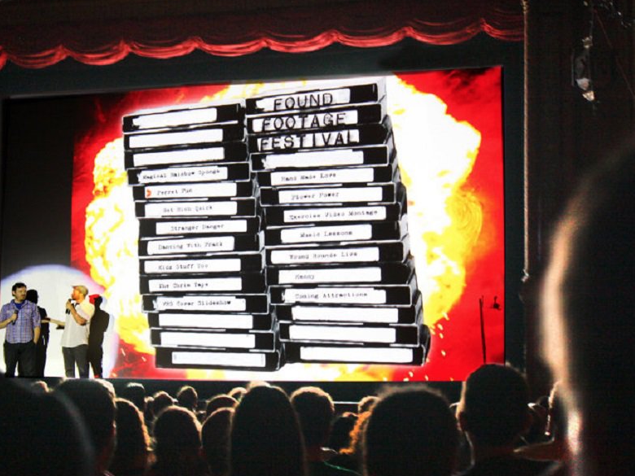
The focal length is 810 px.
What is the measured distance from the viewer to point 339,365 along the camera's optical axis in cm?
598

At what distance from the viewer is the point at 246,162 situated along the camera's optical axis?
20.4 ft

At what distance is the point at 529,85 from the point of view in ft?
18.7

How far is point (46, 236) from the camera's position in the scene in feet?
21.6

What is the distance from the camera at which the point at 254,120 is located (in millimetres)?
6261

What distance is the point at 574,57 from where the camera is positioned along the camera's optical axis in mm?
4847

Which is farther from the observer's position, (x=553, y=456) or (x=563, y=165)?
(x=563, y=165)

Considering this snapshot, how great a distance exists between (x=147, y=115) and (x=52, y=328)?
184cm

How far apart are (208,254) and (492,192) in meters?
2.18

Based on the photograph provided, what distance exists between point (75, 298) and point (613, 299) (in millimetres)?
6474

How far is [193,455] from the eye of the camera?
2.14m

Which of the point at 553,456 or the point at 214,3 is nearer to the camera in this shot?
the point at 553,456

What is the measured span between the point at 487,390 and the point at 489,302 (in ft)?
13.1

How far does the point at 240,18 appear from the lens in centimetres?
637

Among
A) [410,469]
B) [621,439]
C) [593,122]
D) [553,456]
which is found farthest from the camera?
[593,122]

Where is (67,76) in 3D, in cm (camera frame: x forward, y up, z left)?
(674, 133, 206)

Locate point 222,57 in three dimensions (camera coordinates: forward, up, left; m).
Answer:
(6.49, 1.44, 0.76)

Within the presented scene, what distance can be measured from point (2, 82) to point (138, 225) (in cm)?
176

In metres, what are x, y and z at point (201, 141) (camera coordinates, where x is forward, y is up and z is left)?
(6.31, 0.75, 0.90)

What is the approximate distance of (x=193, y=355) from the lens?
620cm

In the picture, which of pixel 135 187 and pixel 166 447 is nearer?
pixel 166 447

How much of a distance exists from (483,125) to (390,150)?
2.33 ft

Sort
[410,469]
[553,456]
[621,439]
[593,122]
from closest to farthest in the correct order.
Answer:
[621,439] → [410,469] → [553,456] → [593,122]
